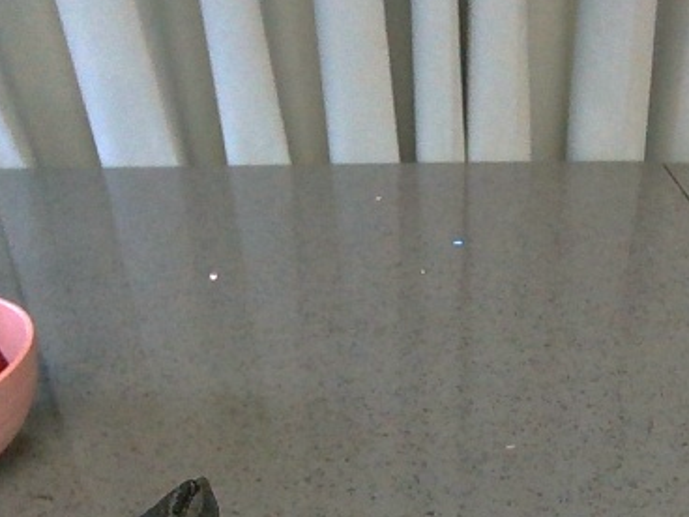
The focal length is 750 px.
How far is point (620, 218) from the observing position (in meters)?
0.570

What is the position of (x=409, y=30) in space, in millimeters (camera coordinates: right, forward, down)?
(59, 676, -200)

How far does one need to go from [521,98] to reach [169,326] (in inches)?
15.18

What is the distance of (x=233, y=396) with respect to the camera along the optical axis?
396 millimetres

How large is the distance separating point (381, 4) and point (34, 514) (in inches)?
19.49

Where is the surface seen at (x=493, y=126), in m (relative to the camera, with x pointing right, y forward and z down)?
(0.137, 0.685, -0.120)

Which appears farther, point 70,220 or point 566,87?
point 566,87

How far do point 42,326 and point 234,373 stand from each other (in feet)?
0.479

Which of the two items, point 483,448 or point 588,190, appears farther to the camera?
point 588,190

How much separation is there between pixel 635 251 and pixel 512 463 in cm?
24.9

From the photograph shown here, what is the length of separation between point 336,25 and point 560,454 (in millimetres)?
455

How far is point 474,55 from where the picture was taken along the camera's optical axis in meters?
0.662

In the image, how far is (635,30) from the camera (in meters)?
0.636

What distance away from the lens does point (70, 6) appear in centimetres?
68.9

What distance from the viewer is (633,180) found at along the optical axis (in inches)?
25.00

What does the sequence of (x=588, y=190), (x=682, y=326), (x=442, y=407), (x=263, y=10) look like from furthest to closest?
(x=263, y=10)
(x=588, y=190)
(x=682, y=326)
(x=442, y=407)

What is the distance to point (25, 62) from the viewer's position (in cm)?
73.7

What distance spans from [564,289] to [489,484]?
19.3cm

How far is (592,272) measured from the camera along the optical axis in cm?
49.1

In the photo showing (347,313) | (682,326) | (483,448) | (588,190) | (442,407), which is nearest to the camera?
(483,448)

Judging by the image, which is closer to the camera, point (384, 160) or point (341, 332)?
point (341, 332)

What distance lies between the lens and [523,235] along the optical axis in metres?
0.554

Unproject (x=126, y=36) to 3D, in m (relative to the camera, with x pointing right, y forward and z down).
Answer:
(-0.188, 0.697, -0.192)
